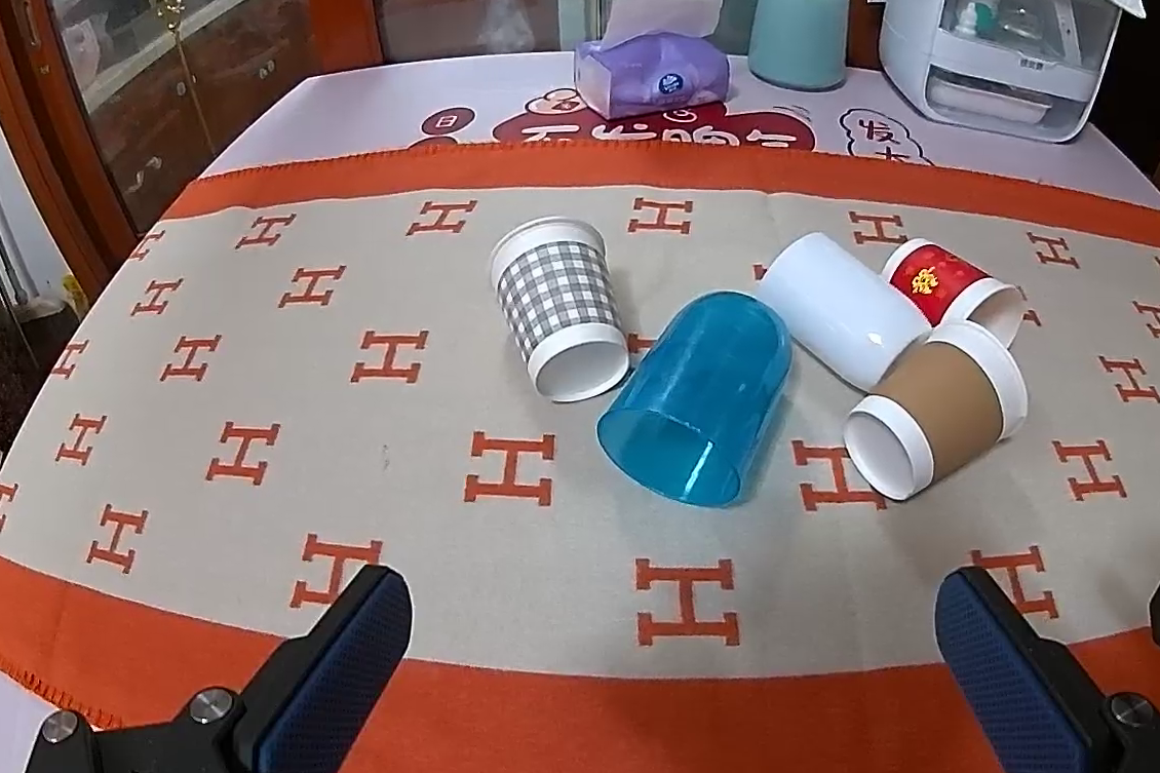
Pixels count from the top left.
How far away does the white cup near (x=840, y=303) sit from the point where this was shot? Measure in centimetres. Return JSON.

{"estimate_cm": 34.3}

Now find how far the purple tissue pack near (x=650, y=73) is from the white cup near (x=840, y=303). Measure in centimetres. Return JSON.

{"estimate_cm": 35.2}

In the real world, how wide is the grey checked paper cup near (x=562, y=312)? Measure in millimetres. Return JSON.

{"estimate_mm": 58}

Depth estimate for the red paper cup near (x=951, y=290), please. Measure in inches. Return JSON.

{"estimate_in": 13.4}

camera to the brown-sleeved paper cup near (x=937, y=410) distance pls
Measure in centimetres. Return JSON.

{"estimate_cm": 28.5}

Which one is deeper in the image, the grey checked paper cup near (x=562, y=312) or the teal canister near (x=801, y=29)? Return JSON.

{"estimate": "teal canister"}

